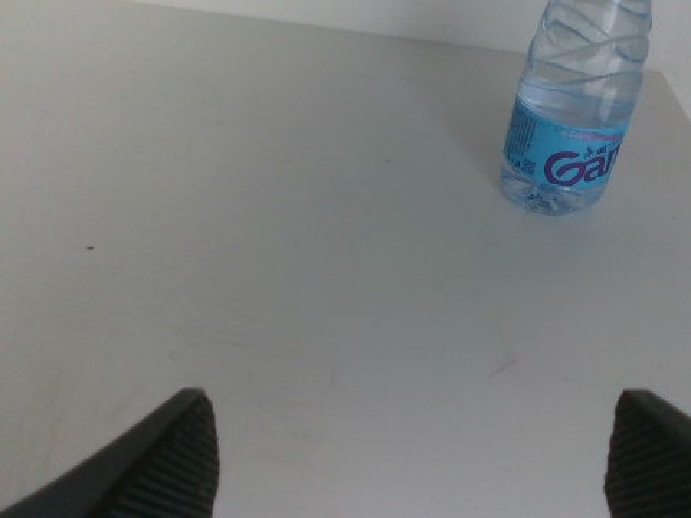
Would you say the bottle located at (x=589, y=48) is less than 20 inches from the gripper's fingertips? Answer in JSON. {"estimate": true}
